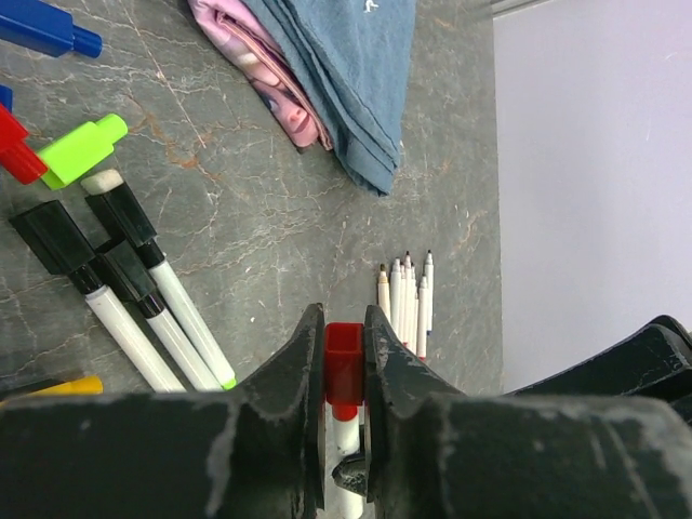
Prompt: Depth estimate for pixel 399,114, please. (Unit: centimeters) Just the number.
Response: 33.0

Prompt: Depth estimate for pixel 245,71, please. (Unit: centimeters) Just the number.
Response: 22.2

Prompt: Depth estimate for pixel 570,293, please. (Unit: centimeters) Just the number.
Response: 70.0

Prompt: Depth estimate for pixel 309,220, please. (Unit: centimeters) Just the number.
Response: 27.4

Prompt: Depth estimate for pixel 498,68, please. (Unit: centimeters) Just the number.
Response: 76.5

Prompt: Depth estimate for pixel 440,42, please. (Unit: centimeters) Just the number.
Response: 49.8

